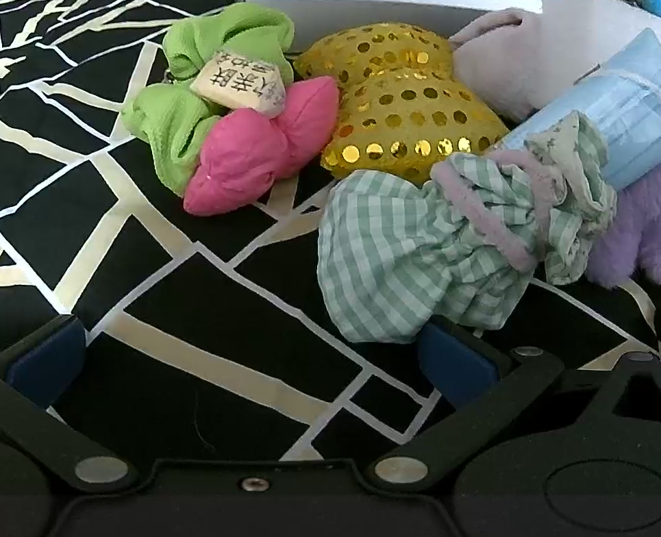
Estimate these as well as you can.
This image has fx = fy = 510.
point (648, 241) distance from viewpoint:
0.171 m
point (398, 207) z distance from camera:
0.149 m
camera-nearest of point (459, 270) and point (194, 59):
Point (459, 270)
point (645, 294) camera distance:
0.187 m
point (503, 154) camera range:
0.150 m
